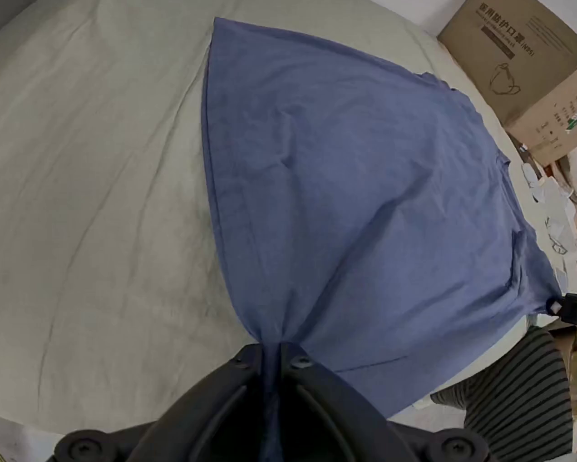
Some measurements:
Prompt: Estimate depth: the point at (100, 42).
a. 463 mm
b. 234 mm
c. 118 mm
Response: b.

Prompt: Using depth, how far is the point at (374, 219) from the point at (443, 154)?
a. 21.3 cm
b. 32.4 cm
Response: a.

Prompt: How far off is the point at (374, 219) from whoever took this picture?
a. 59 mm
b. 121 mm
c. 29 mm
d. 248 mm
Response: d.

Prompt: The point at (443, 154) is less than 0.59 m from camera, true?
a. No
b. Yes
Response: b.

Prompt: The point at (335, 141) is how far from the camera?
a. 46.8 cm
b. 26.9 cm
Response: b.

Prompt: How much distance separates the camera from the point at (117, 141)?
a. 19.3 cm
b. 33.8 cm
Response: a.

